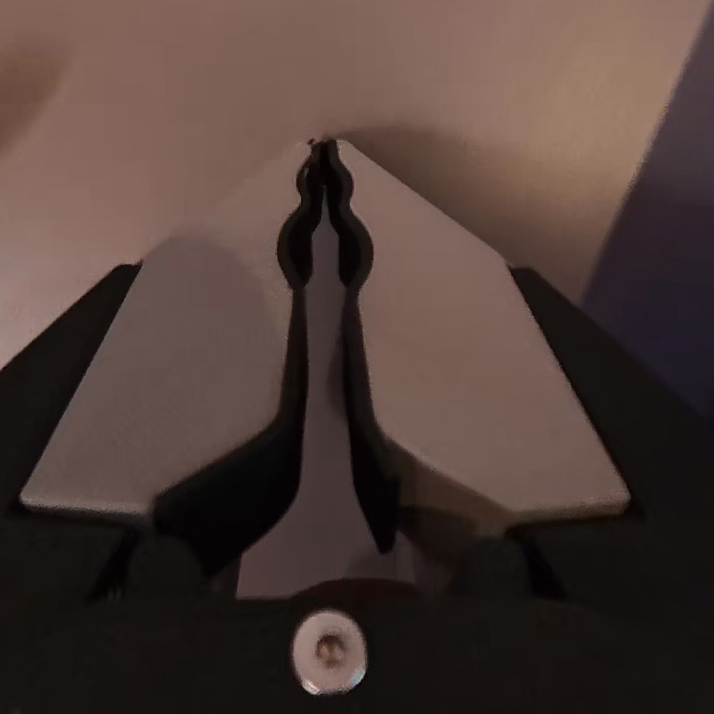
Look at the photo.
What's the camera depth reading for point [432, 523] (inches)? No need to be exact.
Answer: 3
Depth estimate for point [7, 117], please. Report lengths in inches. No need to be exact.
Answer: 6
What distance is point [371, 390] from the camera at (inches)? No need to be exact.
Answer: 3
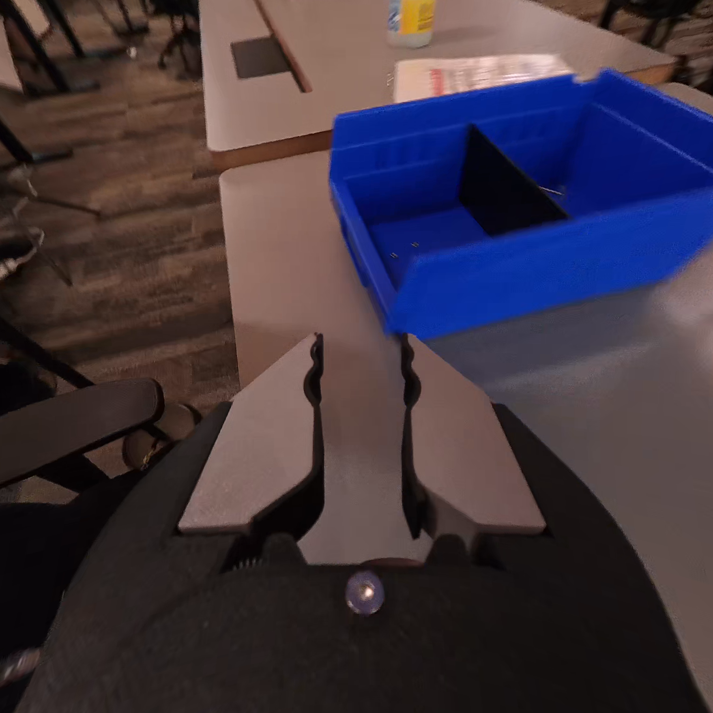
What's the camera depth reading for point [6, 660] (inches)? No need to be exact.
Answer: 8
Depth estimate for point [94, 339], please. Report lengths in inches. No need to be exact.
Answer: 52
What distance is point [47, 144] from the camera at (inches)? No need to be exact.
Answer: 94
